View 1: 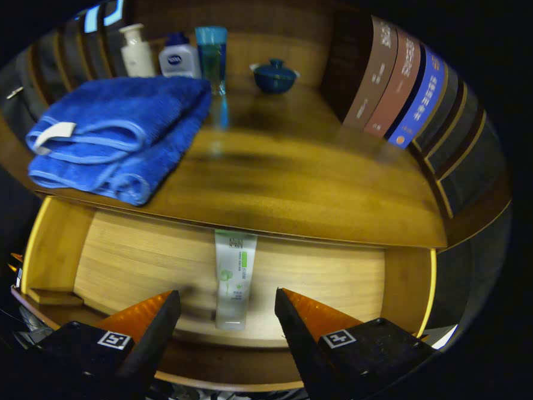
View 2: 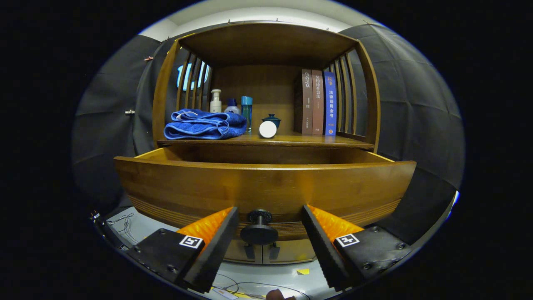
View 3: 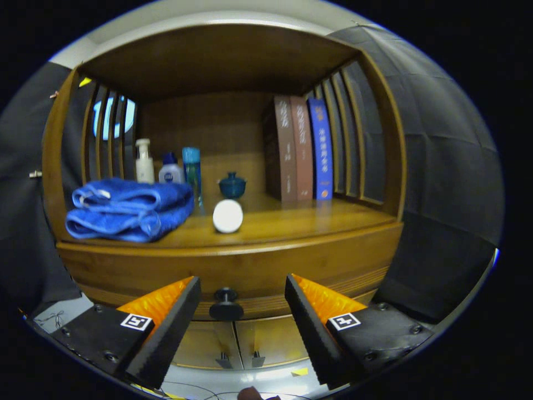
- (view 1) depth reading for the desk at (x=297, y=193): 6.6 inches
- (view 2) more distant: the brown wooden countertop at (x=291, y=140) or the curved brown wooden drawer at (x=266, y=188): the brown wooden countertop
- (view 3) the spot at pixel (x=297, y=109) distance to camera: 13.7 inches
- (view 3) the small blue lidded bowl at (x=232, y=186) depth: 15.8 inches
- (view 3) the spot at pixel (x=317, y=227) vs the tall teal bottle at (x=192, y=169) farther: the tall teal bottle at (x=192, y=169)
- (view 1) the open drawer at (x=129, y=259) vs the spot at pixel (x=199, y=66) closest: the open drawer at (x=129, y=259)
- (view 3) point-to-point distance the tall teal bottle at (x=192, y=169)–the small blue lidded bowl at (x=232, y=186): 3.9 inches
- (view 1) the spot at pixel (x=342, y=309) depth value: 7.9 inches
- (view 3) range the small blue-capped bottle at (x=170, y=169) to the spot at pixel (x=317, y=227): 13.3 inches
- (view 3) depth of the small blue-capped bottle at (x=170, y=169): 14.5 inches
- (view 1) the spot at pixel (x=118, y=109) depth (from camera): 4.5 inches
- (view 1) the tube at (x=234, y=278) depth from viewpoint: 7.4 inches
